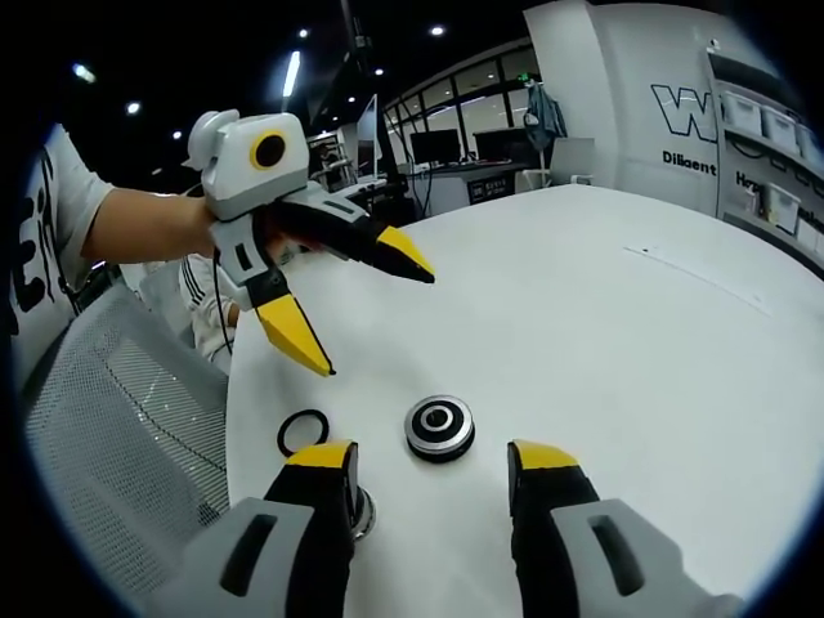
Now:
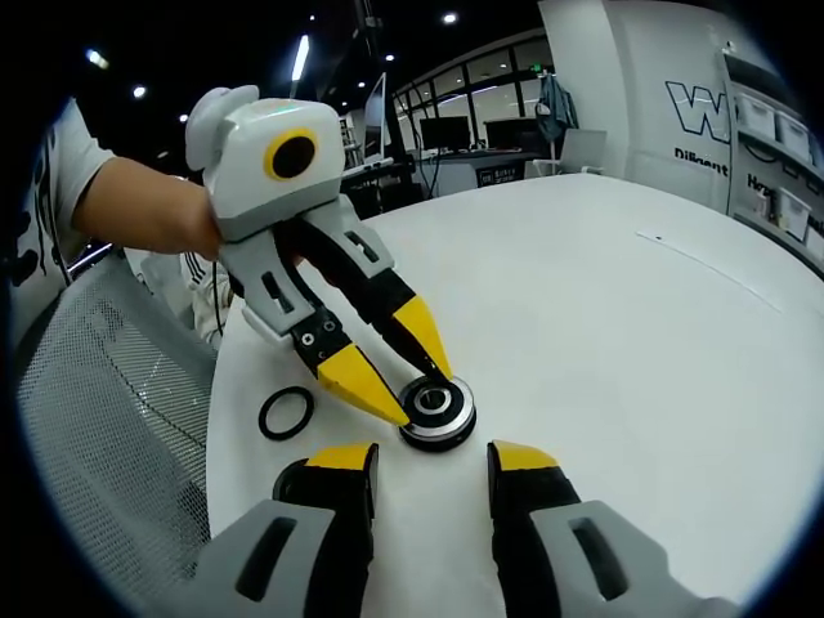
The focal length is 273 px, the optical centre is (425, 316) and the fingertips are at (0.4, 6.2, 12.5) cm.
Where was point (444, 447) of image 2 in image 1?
[448, 458]
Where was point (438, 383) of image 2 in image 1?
[441, 403]
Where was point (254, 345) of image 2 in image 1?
[264, 364]
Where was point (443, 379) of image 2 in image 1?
[445, 399]
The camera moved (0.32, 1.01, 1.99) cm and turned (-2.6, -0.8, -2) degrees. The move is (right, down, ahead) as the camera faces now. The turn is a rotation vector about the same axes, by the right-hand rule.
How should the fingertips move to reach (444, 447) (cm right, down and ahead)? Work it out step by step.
In image 1: (448, 458)
Lens distortion: small
With the camera's turn undone = (448, 458) rotated by (2.6, 0.8, 2) degrees = (447, 444)
Shift in x = 447 − 444 = 3 px, too small to triangulate
Estimated depth ≈ 12.5 cm
Right of the camera ≈ 0.9 cm
Down from the camera ≈ 6.5 cm
From the fingertips = (right, down, depth) − fingertips = (0.9, 6.5, 12.5) − (0.4, 6.2, 12.5) = (0.5, 0.3, 0.0) cm
Between the fingers? yes
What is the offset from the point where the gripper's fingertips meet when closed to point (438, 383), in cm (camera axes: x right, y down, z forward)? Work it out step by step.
In image 1: (441, 403)
Lens distortion: small
With the camera's turn undone = (441, 403) rotated by (2.6, 0.8, 2) degrees = (442, 390)
Shift in y = 390 − 383 = 7 px, too small to triangulate
Estimated depth ≈ 13.9 cm
Right of the camera = (x − centre x) × depth ÷ focal length = (438 − 425) × 13.9 ÷ 273 = 0.7 cm
Down from the camera = (y − centre y) × depth ÷ focal length = (383 − 316) × 13.9 ÷ 273 = 3.4 cm
From the fingertips = (right, down, depth) − fingertips = (0.7, 3.4, 13.9) − (0.4, 6.2, 12.5) = (0.3, -2.8, 1.4) cm
Between the fingers? no
